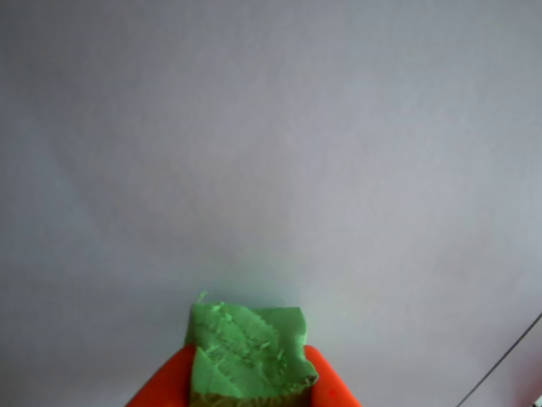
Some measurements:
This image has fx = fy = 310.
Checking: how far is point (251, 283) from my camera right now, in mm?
About 120 millimetres
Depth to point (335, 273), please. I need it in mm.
About 123 millimetres
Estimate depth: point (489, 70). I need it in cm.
About 10.0 centimetres
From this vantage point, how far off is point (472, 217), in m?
About 0.121 metres
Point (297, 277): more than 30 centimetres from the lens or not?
No
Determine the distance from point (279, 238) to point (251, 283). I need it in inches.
About 0.9 inches
